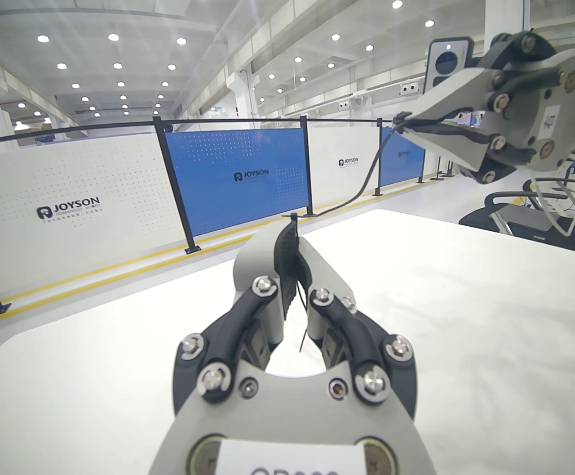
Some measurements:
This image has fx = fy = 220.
From the camera's point of view, is point (387, 309) more than 0.2 m away? Reply YES or NO.
YES

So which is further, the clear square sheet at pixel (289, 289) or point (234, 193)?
not in this picture

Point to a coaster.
no coaster visible

What is the distance between the camera and point (388, 108) in metres?
5.22

